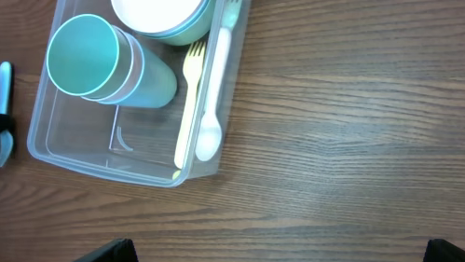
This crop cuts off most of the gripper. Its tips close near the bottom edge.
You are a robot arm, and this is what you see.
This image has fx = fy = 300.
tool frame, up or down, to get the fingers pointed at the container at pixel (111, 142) down
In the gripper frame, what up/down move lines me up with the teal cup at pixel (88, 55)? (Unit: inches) 1.1 in up
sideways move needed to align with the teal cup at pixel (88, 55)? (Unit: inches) 7.6 in left
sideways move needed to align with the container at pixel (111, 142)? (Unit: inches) 8.6 in left
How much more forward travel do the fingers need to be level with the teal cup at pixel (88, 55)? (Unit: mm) 244 mm
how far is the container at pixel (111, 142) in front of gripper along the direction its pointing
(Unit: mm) 289 mm
